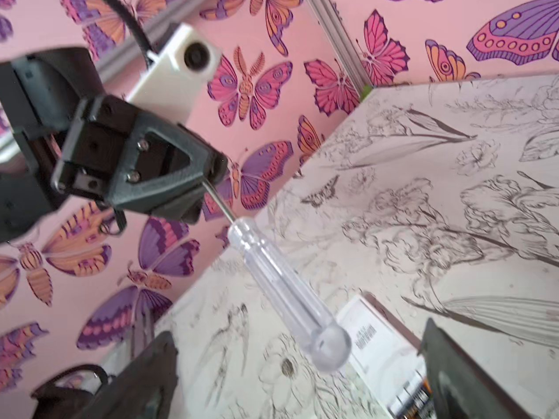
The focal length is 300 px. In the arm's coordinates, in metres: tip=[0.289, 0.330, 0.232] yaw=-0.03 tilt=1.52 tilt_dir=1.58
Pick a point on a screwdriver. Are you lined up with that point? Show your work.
Screwdriver: at (322, 339)
Where the gripper would land, going straight down: (317, 366)
Offset right in the picture ~ 0.005 m
Offset up in the picture ~ 0.006 m
Picture right, in the arm's axes = (cos(yaw), sin(yaw)) = (cos(-0.03), sin(-0.03)) = (1.000, -0.030)
Picture up, in the arm's axes = (-sin(yaw), cos(yaw)) = (0.030, 1.000)
Move = offset right * picture right + offset up * picture up = 0.005 * (1.000, -0.030) + 0.006 * (0.030, 1.000) = (0.005, 0.006) m
New position = tip + move = (0.289, 0.330) + (0.005, 0.006) = (0.294, 0.336) m
Length of the move = sqrt(0.005**2 + 0.006**2) = 0.008 m
Lined up (within 0.02 m)? 0.008 < 0.02, so yes
